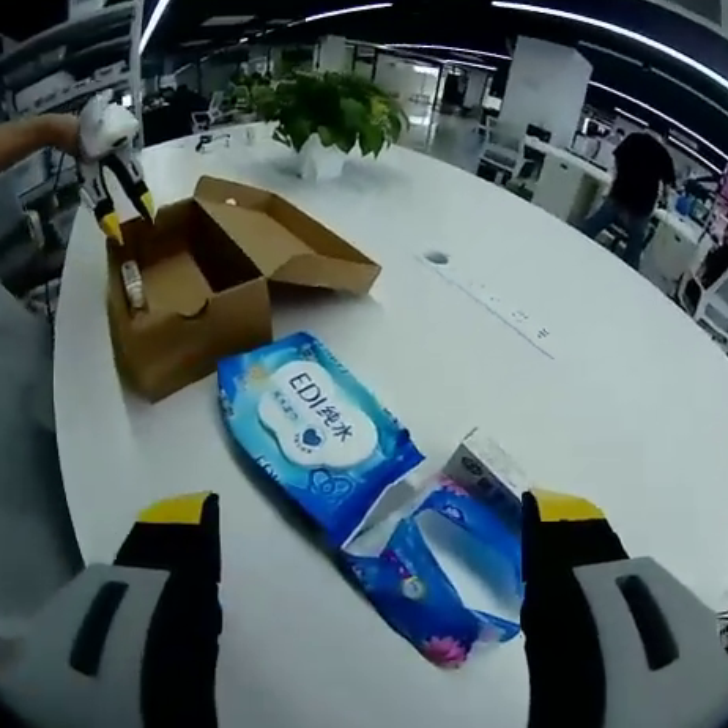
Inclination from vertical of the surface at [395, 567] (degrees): 58
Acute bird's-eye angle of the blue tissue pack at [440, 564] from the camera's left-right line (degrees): 50
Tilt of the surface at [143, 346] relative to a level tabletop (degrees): 87
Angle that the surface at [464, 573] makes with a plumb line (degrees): 81
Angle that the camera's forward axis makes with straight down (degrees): 41
